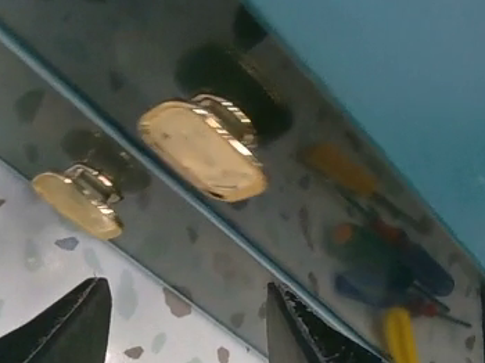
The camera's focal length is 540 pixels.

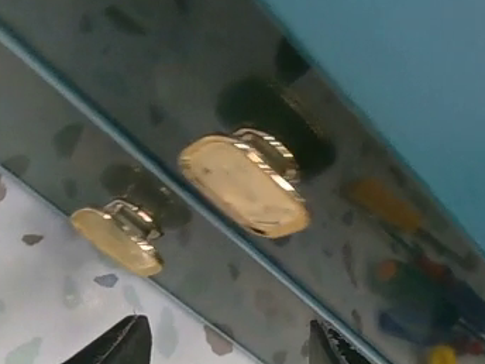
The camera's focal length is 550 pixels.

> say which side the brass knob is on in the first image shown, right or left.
Left
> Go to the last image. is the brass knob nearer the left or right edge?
Left
